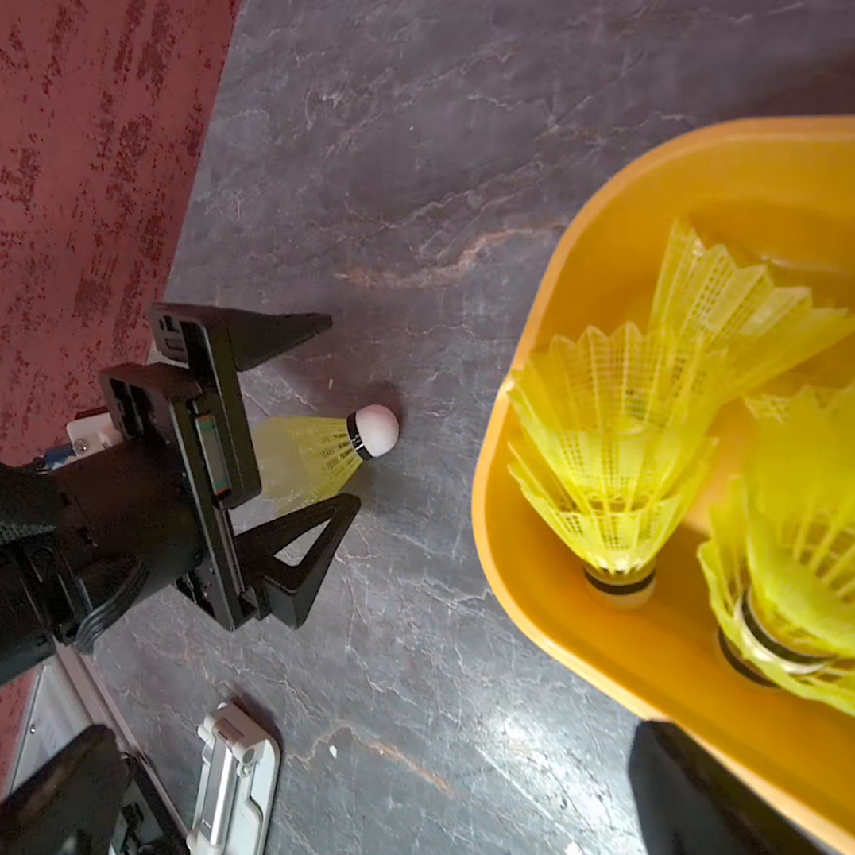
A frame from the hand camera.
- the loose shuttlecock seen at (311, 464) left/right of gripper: Left.
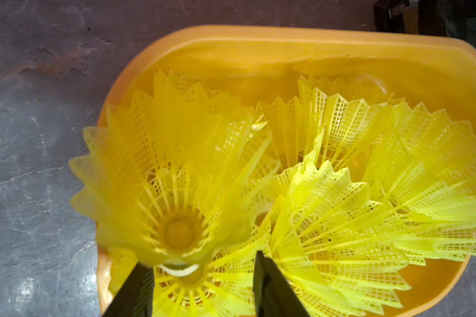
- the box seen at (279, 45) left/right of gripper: Right.
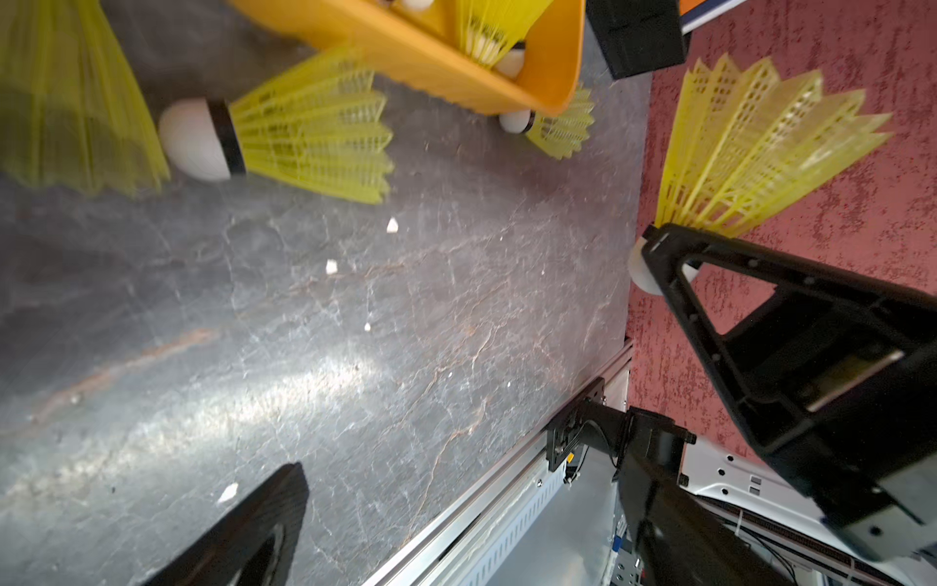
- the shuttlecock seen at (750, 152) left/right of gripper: Right.
